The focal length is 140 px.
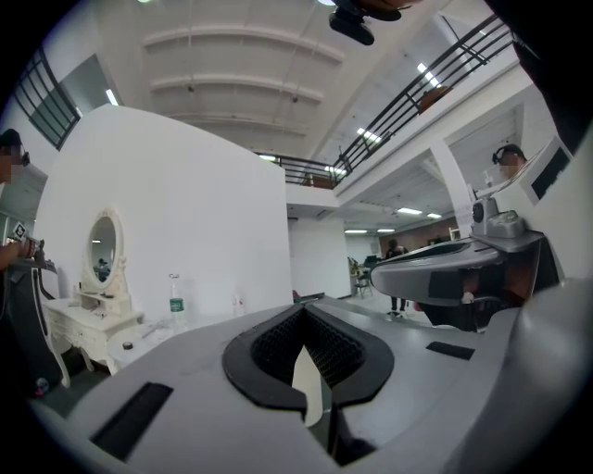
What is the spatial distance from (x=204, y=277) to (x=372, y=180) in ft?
9.03

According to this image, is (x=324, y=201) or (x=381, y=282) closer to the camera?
(x=381, y=282)

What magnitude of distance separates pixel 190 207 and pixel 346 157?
3.74 m

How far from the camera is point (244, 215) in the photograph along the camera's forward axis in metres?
1.05

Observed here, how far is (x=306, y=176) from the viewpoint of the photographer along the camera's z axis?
349.0cm

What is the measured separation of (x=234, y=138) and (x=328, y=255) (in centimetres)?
540.5

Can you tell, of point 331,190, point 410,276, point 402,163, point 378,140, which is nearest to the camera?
point 410,276

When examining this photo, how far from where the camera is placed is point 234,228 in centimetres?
100.5

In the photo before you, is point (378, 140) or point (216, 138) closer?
point (216, 138)

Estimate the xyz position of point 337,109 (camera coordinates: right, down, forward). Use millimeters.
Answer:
(1050, -3423, 2976)

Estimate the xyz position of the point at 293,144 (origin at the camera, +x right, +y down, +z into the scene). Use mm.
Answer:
(-236, -3651, 5072)

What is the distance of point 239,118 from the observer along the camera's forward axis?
3658 millimetres

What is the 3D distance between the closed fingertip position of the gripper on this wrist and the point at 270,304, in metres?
1.00

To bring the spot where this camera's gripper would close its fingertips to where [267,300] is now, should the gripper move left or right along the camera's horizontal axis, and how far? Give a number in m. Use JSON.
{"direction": "left", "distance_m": 0.244}

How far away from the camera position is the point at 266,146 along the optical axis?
5.03m

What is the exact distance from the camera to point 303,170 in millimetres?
3582

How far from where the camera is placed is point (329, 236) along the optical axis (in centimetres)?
440.1

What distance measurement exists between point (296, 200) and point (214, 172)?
6.737 feet

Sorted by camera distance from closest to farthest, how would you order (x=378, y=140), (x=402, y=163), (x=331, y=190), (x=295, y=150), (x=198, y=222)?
1. (x=198, y=222)
2. (x=402, y=163)
3. (x=378, y=140)
4. (x=331, y=190)
5. (x=295, y=150)

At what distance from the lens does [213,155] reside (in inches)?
41.31

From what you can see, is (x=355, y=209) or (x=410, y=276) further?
(x=355, y=209)

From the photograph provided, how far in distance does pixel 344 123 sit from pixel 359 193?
10.831 feet

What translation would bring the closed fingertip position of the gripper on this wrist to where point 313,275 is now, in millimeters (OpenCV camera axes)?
(414, 1121, 3846)

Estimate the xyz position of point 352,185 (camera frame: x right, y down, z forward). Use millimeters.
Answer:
(1119, -1040, 2738)

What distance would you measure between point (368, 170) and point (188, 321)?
3105 mm

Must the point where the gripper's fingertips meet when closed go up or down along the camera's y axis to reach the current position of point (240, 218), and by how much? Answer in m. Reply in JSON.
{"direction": "up", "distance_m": 0.186}

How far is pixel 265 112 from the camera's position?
12.057ft
